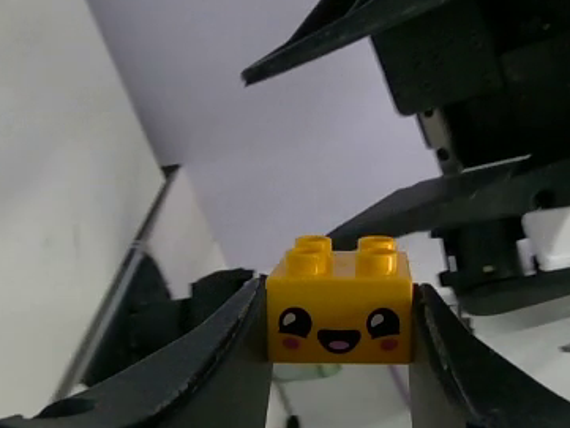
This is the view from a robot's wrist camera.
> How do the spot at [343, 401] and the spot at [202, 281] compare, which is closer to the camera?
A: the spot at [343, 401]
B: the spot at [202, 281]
B
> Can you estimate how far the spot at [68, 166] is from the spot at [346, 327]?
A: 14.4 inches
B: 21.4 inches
B
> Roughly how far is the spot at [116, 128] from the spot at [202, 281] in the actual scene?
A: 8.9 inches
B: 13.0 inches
A
